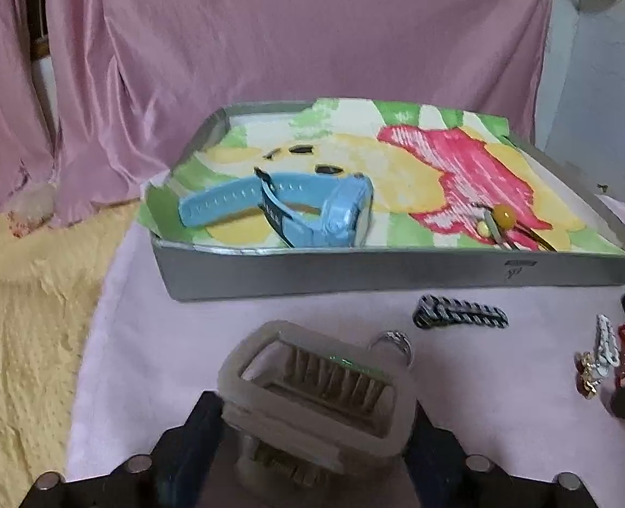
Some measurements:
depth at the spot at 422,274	15.5 centimeters
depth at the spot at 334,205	14.7 centimeters
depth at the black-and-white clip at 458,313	15.4 centimeters
